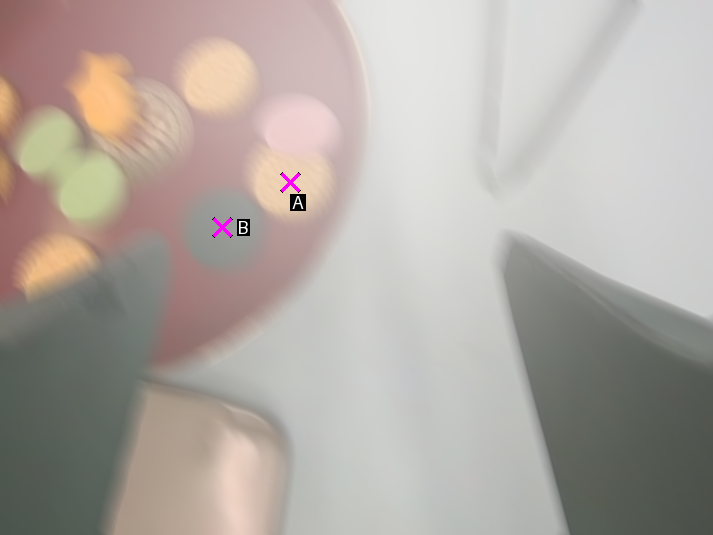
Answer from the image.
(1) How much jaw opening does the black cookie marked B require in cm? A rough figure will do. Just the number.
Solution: 5
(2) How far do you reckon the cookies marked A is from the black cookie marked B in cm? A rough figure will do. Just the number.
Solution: 5
